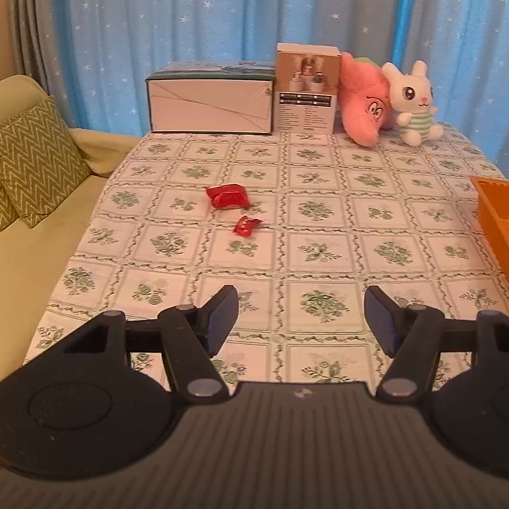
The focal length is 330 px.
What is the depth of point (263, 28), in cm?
91.7
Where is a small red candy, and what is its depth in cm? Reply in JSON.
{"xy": [246, 225], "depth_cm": 44.6}
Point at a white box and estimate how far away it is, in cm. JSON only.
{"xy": [210, 101], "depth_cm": 65.6}
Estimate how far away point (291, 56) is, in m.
0.633
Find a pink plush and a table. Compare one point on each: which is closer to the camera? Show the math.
Pink plush: pixel (364, 101), depth ≈ 70.1 cm
Table: pixel (328, 178), depth ≈ 57.9 cm
Comparison: 57.9 < 70.1
Closer to the camera: table
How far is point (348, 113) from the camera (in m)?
0.707
